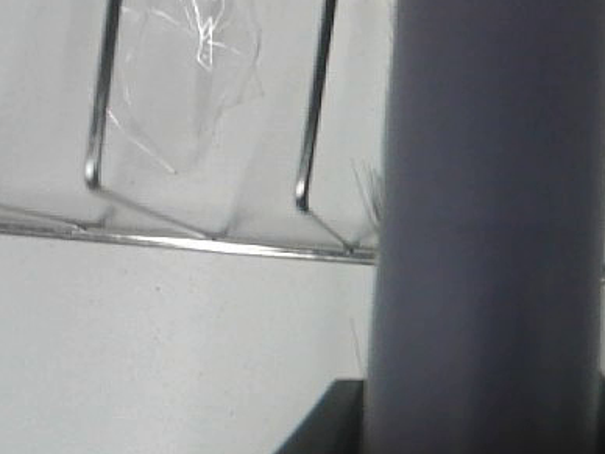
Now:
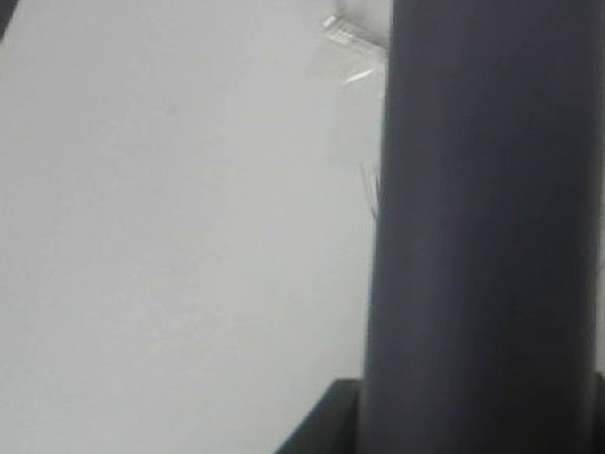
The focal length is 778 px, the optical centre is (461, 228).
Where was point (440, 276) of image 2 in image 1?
moved
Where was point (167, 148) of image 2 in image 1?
out of view
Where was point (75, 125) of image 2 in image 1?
out of view
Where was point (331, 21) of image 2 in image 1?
out of view
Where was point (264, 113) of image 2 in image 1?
out of view
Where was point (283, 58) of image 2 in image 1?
out of view
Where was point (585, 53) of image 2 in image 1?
moved
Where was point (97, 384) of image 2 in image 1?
out of view
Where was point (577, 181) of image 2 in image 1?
moved
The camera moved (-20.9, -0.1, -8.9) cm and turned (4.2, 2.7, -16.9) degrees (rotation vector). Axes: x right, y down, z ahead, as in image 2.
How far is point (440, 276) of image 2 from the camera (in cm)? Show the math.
In image 1: it moved, so can't triangulate
Estimated depth: about 9.0 cm
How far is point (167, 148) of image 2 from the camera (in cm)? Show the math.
In image 1: out of view, so can't triangulate
Estimated depth: about 28.6 cm
